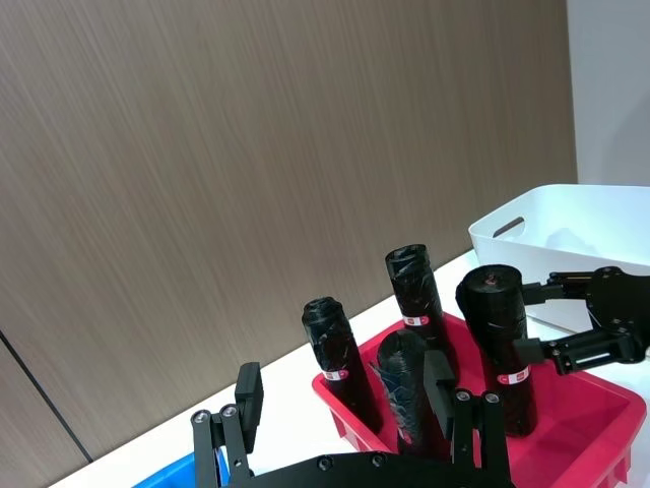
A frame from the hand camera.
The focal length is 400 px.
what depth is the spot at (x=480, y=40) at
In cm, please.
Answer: Around 67.5 centimeters.
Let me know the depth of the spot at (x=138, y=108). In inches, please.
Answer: Close to 18.5 inches.
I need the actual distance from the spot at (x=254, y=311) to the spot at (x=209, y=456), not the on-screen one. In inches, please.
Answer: 17.4 inches or so.
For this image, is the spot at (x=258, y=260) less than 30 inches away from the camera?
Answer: yes
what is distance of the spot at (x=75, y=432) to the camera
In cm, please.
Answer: It's 50.1 centimeters away.
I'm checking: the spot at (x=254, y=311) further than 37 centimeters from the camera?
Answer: yes
